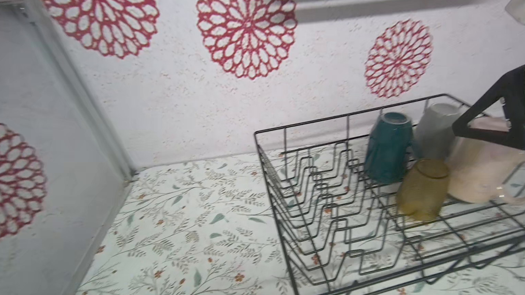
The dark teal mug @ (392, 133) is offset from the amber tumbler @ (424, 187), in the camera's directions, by 33 millimetres to the left, 88 millimetres up and 40 millimetres forward.
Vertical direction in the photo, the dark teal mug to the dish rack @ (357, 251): down.
